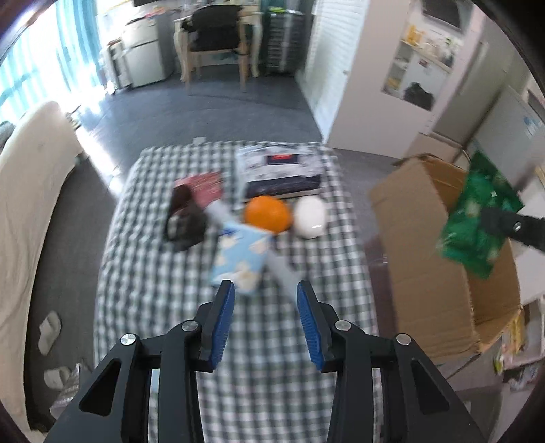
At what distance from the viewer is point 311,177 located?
0.903 feet

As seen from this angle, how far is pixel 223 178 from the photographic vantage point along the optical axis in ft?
1.034

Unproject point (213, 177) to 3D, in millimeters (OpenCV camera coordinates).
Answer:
(-80, -84, 307)

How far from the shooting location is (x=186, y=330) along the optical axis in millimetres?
69

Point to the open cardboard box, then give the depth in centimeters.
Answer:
[425,258], 19.8 centimeters

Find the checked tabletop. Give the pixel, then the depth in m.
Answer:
(152, 273), 0.237 m

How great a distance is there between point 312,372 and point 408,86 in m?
1.263

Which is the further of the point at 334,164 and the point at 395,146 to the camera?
the point at 395,146

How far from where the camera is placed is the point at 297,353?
0.205 meters

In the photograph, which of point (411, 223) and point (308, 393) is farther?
point (411, 223)

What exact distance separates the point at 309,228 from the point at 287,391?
20.0 centimetres

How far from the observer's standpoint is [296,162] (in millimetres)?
274

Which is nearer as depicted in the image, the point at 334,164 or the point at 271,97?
the point at 334,164

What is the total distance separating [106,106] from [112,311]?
241.2cm

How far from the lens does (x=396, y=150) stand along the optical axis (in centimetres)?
113.8

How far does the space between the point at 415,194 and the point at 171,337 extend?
0.296 metres

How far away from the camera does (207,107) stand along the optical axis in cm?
130.2

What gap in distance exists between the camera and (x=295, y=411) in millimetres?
170

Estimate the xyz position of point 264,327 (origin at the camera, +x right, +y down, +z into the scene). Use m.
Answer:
(-0.002, 0.107, 0.219)
